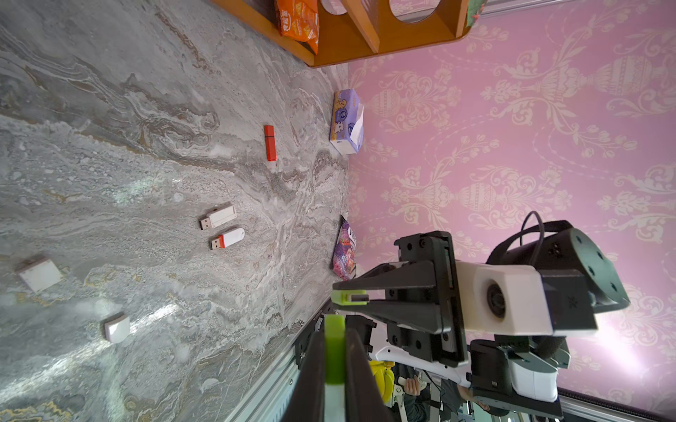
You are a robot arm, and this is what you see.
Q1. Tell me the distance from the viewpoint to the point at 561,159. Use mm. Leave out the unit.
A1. 620

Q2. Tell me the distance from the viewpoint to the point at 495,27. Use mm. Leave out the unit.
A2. 632

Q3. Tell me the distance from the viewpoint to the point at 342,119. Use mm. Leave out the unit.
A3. 618

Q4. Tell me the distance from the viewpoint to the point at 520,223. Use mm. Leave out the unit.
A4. 674

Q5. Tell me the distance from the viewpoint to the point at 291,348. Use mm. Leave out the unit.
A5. 501

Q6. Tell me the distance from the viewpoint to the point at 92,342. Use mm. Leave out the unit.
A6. 203

